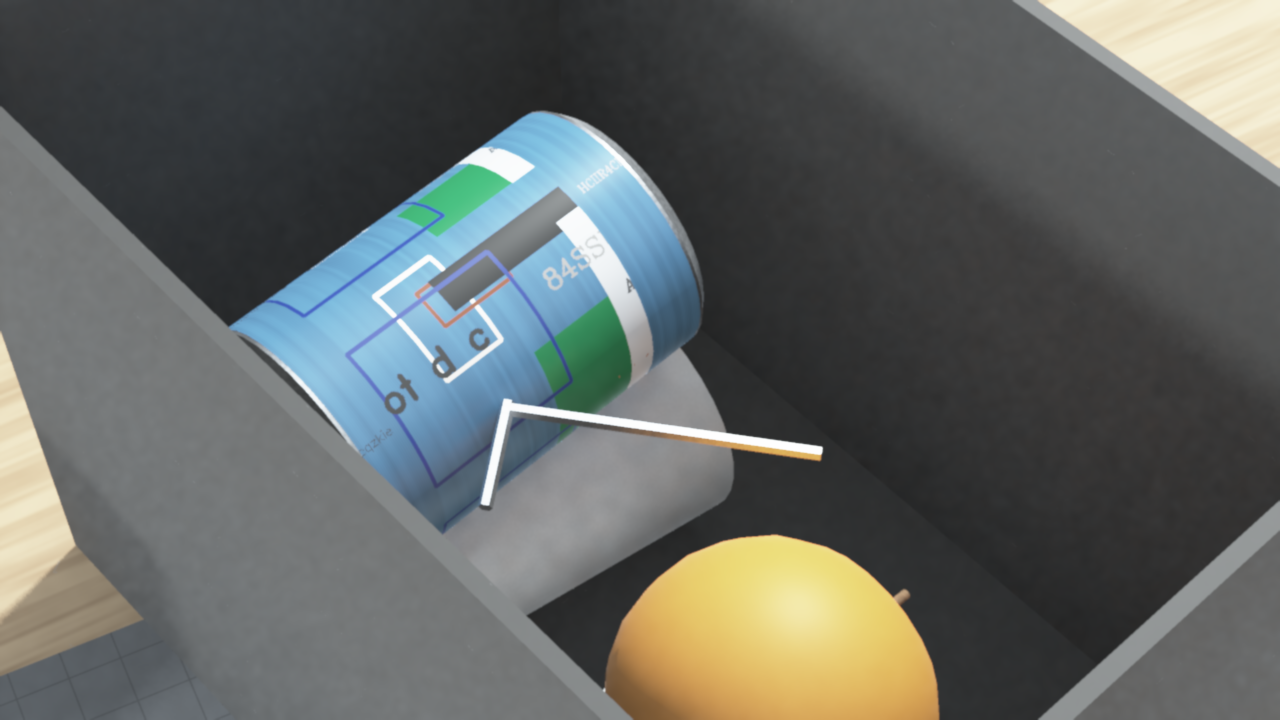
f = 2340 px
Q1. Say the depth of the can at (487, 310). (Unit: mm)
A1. 571

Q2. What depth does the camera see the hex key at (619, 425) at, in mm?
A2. 567

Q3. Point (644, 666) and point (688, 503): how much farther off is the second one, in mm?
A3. 139

